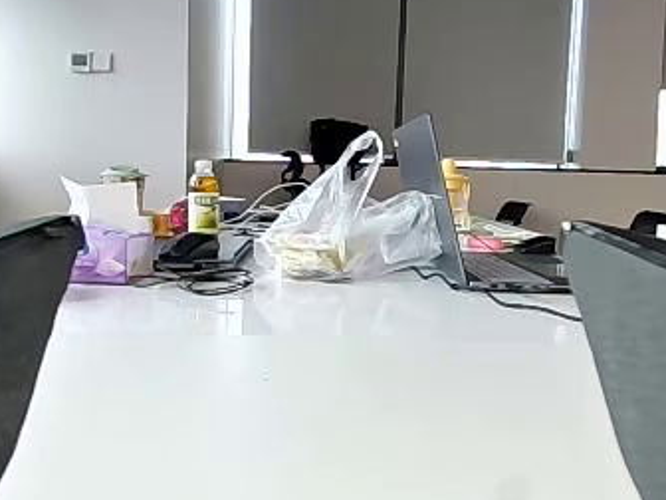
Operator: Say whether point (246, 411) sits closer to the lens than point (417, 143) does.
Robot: Yes.
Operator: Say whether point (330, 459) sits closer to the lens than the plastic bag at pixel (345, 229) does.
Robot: Yes.
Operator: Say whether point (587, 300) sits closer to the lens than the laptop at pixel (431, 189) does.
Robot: Yes.
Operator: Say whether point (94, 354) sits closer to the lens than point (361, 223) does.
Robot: Yes.
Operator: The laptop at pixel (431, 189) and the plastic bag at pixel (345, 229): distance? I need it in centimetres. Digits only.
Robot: 13.9
